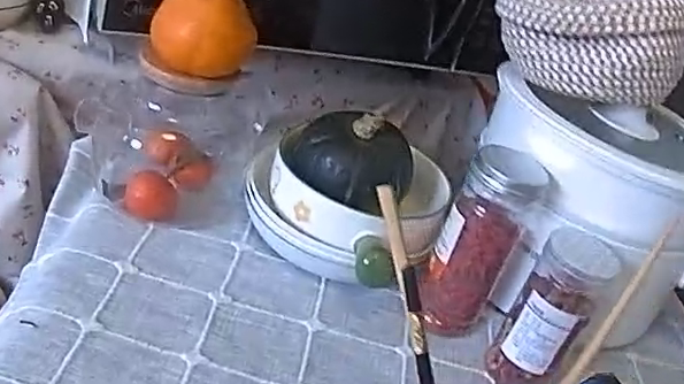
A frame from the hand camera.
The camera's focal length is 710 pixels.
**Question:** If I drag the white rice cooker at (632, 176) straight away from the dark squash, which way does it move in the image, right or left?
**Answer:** Right.

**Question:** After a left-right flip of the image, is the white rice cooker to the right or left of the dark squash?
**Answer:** Left.

